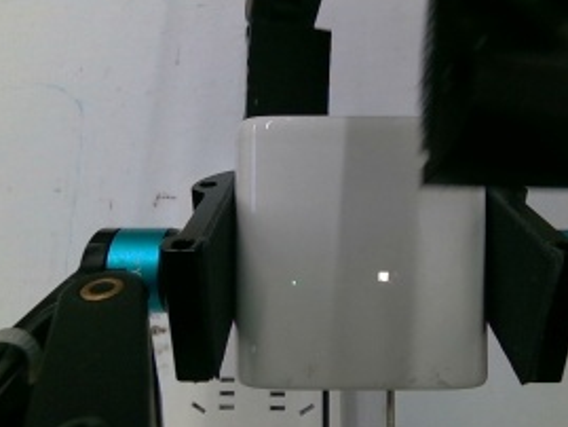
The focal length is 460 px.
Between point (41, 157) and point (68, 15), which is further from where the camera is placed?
point (68, 15)

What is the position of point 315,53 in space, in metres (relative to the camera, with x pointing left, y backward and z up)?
(-0.009, -0.126, 0.044)

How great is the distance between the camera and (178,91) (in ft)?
0.99

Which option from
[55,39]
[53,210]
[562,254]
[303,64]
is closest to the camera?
[562,254]

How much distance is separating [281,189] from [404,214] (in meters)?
0.02

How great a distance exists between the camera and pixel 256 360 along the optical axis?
3.15 inches

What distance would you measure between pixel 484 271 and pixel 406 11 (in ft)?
0.83

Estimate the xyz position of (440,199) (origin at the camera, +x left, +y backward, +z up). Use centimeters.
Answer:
(-2.6, -7.5, 0.2)

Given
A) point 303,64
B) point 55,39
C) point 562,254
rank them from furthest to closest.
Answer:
point 55,39 → point 303,64 → point 562,254

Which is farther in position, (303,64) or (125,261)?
(303,64)

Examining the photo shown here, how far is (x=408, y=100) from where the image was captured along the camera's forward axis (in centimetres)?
27.2

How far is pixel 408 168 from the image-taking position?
0.07 meters

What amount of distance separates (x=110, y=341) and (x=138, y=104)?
270 millimetres

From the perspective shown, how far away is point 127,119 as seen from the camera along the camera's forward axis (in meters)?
0.30

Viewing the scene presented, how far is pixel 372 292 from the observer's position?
0.247 feet

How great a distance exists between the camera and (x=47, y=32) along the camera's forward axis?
33.0 cm

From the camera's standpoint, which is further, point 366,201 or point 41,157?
point 41,157

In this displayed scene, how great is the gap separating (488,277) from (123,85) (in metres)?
0.29

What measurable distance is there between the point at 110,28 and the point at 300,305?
30.9cm

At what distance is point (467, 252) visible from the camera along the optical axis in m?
0.08

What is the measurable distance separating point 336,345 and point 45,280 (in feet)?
0.87

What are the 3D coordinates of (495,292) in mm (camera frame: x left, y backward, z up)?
(-37, -78, -14)

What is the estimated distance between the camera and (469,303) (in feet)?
0.25
